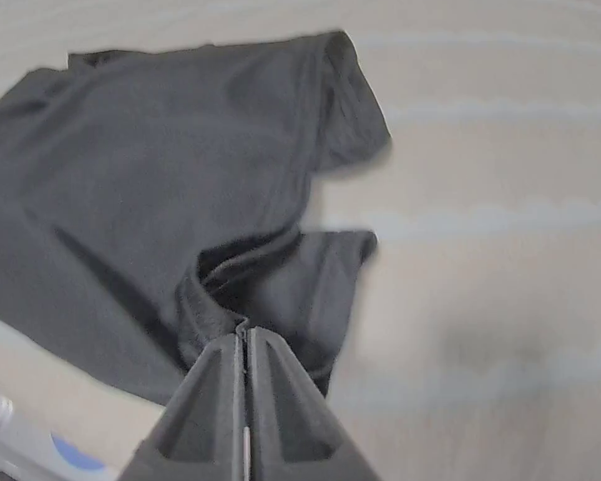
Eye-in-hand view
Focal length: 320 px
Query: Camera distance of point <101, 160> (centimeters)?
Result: 15.5 centimeters
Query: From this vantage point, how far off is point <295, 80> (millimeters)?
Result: 167 millimeters
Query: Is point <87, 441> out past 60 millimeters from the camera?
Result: Yes
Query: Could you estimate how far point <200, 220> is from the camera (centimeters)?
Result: 14.7 centimeters
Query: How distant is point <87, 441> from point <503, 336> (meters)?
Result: 0.200 meters
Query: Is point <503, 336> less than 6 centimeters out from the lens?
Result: No
